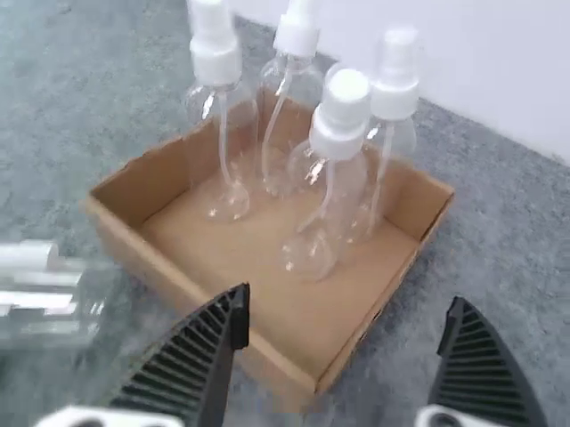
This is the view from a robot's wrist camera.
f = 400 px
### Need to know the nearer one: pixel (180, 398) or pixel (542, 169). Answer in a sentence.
The closer one is pixel (180, 398).

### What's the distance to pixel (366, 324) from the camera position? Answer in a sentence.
That's 195 millimetres.

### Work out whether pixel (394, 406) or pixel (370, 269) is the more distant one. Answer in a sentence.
The farther one is pixel (370, 269).

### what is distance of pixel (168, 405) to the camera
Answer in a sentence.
Its depth is about 79 millimetres.

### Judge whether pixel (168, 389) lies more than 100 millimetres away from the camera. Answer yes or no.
No

